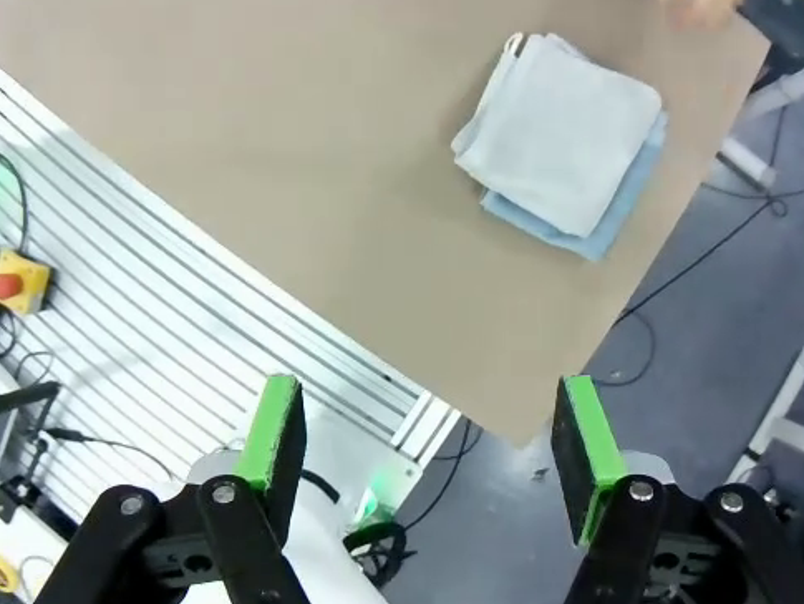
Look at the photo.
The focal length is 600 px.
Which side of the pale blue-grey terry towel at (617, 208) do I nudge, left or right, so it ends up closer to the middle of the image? Right.
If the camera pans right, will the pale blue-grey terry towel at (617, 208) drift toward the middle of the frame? Yes.
